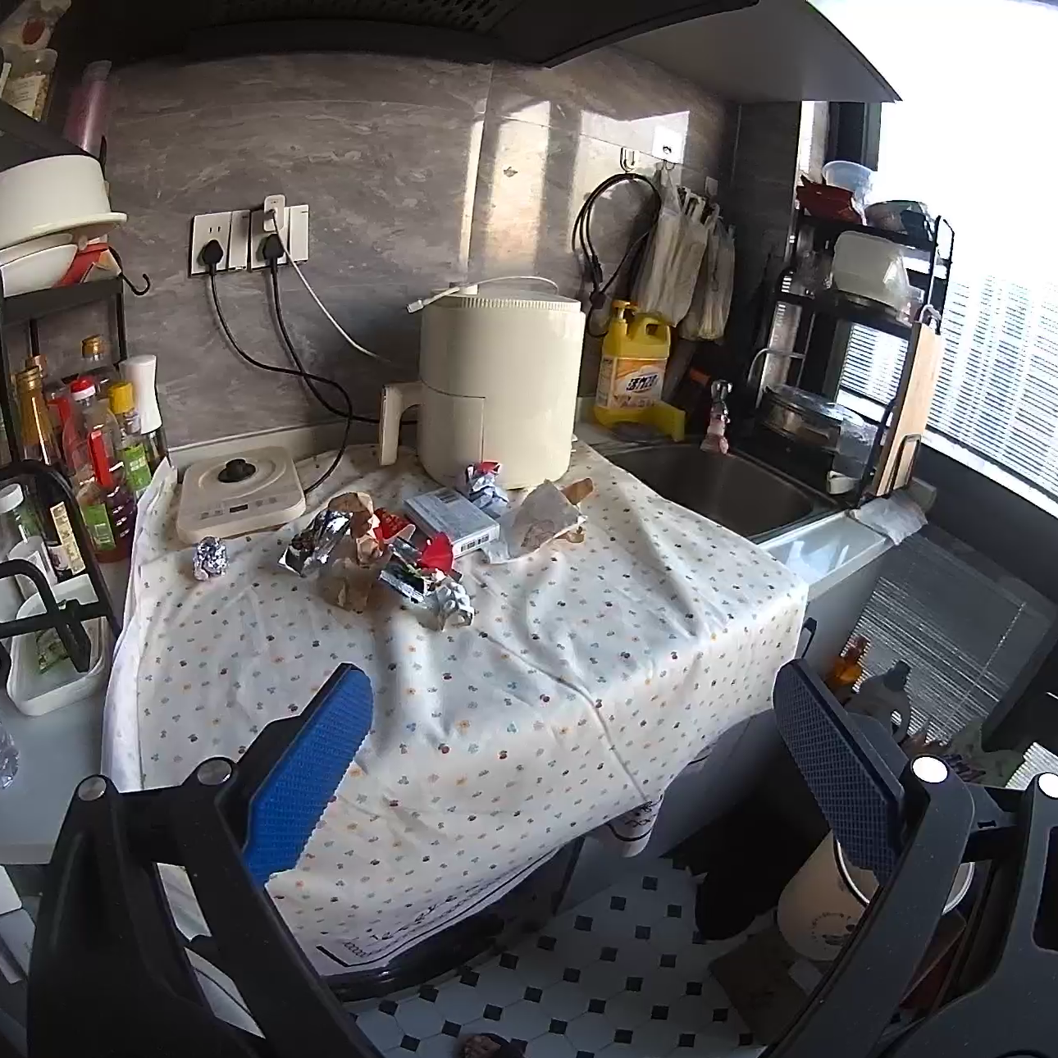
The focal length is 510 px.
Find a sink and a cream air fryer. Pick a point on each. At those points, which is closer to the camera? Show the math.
Sink: pixel (727, 485), depth: about 94.0 cm
Cream air fryer: pixel (498, 394), depth: about 59.6 cm
Comparison: 59.6 < 94.0
Answer: cream air fryer
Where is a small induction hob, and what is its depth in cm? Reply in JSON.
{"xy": [239, 493], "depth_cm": 53.9}
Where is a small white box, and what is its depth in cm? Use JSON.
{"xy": [453, 516], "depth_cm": 55.4}
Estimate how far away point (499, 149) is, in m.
0.65
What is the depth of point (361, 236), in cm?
61.1
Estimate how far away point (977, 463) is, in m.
0.76
